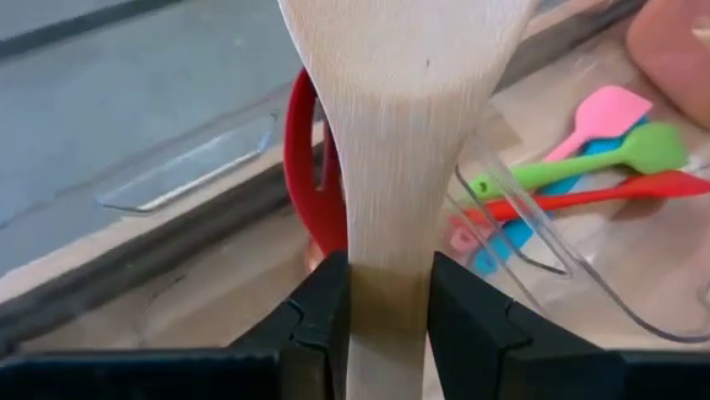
1. Depth estimate for the red utensil at (308, 178), please. Round it.
16cm
2. Checking: how far is the wooden spatula at (399, 120) from my camera right now? Round it.
8cm
3. camera to the spot at (470, 368) distance pls
Round it.
7cm
4. Checking: how far is the spot at (183, 322) from my camera right now? Round it.
22cm
5. dist the red utensil at (308, 178) to the wooden spatula at (399, 120)? Round it.
9cm
6. Estimate the real-world distance between the spot at (470, 368) and the spot at (183, 322). Round it.
19cm
7. I'd like to know the distance between the spot at (590, 113) and the spot at (200, 308). Round it.
31cm
8. Between the spot at (41, 129) and the spot at (590, 113), which is further from where the shot was taken?
the spot at (41, 129)
